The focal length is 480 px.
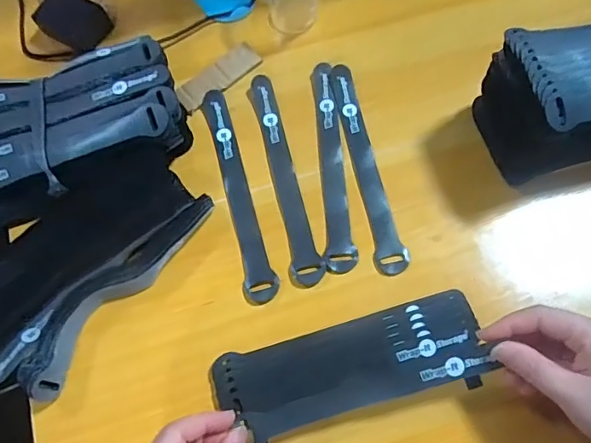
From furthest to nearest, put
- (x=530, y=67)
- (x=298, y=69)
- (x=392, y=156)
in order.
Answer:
(x=298, y=69)
(x=392, y=156)
(x=530, y=67)

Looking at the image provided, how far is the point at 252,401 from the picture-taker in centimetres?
34.5

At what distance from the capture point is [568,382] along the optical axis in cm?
28.1

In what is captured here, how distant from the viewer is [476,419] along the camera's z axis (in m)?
0.327

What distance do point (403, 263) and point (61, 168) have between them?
0.950ft

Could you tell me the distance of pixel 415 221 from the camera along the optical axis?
40.0 cm

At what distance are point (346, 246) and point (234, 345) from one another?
0.119 meters

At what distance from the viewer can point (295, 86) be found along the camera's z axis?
469mm

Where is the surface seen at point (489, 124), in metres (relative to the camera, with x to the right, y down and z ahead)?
(0.171, -0.085, 0.413)

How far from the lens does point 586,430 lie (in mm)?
277

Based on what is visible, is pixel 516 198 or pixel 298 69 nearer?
pixel 516 198

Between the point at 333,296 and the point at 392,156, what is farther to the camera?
the point at 392,156

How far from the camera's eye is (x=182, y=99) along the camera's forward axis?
0.470 meters

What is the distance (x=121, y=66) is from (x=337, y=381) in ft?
1.081

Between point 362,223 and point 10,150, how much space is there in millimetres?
300

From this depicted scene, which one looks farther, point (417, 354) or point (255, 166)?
point (255, 166)

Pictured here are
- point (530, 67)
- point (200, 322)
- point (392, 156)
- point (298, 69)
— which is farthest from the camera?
point (298, 69)

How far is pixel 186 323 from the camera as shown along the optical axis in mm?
385

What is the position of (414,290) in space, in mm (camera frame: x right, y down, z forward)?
(95, 55, 375)

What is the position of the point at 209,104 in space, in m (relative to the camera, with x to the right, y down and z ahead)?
(-0.080, -0.110, 0.467)

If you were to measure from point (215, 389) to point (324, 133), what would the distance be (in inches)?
9.47

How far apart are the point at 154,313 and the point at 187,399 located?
0.241 ft

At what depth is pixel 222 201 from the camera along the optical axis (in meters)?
0.424
